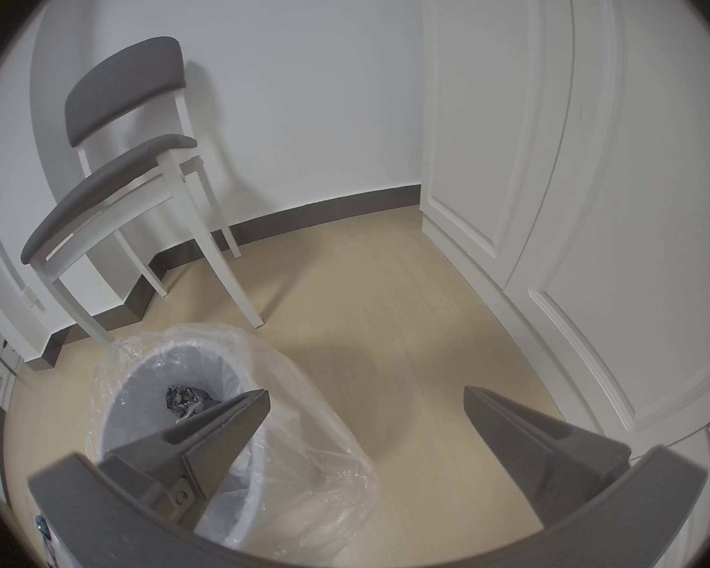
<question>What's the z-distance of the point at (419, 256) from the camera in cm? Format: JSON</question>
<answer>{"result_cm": 63.1}</answer>
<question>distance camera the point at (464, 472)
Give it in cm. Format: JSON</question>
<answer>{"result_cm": 24.3}</answer>
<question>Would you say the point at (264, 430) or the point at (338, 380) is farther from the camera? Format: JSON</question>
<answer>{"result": "point at (338, 380)"}</answer>
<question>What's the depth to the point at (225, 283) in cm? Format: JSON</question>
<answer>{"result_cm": 39.4}</answer>
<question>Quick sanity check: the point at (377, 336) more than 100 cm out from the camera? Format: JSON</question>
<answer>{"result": false}</answer>
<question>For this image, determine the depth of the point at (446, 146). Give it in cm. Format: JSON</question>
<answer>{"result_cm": 43.1}</answer>
